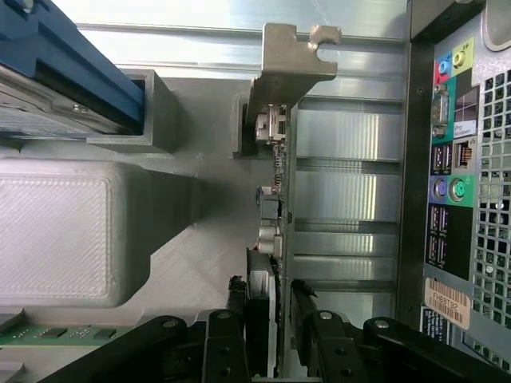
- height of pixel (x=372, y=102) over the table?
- 0.0 centimeters
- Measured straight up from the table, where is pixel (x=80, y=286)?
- 14.3 centimeters
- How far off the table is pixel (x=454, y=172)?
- 4.3 centimeters
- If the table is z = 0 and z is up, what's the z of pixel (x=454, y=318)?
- 4.9 centimeters
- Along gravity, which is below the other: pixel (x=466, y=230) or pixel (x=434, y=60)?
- pixel (x=434, y=60)
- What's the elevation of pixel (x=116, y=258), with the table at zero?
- 14.2 centimeters
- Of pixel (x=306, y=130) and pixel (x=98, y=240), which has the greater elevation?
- pixel (x=98, y=240)
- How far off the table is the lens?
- 20.2 centimeters
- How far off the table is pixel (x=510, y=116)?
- 7.6 centimeters
